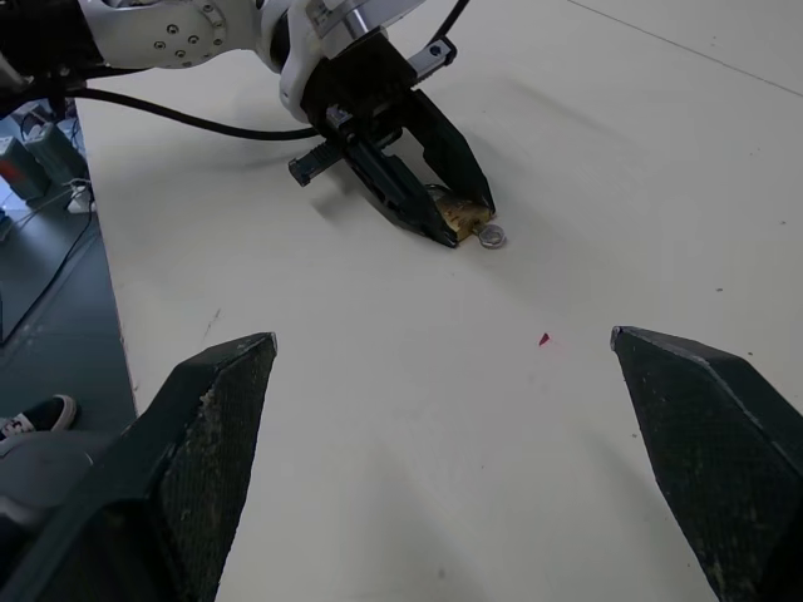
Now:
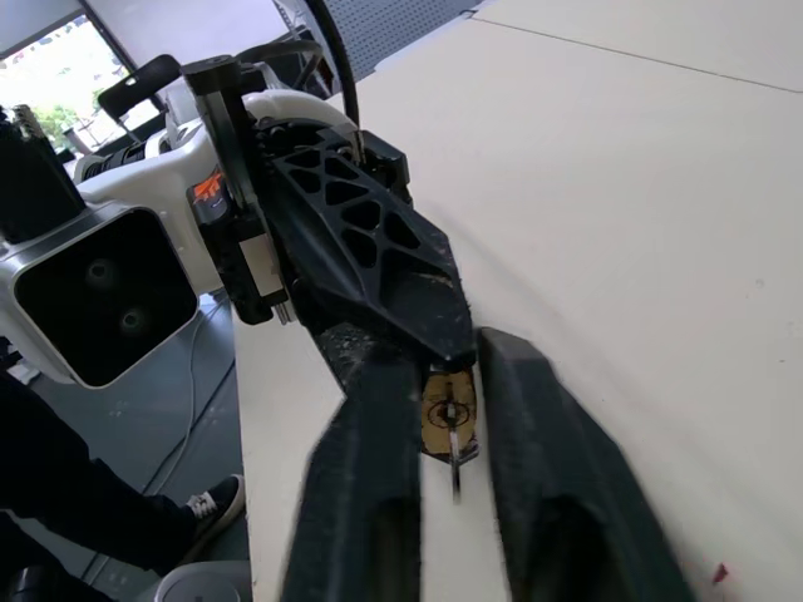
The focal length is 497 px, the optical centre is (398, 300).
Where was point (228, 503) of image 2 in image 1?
[53, 421]
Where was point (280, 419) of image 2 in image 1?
[133, 255]
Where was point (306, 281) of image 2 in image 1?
on the gripper
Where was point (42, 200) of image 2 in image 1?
out of view
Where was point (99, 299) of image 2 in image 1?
out of view
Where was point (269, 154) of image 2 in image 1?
out of view
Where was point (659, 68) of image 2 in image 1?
out of view
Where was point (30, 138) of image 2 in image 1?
out of view
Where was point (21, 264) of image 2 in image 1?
out of view
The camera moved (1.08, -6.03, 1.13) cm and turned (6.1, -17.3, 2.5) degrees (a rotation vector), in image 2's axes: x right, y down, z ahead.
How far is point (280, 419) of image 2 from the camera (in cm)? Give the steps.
Match in image 1: (133, 255)
Lens distortion: small
With the camera's turn undone = (133, 255) rotated by (-6.1, 17.3, -2.5) degrees = (304, 318)
Disparity in y = 318 - 419 = -101 px
Pixels from centre = 318 - 300 = 18 px
Depth = (focal length * move down - pixels from centre * move ahead) / disparity = (497 * (-6.03) - 18 * 1.13) / (-101) = (-2996.91 - 20.34) / (-101) = -3017.25 / (-101) = 29.9 cm
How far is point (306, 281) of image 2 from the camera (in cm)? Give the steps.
Match in image 1: it moves with the camera, so can't triangulate
Estimated depth ~ 9.8 cm
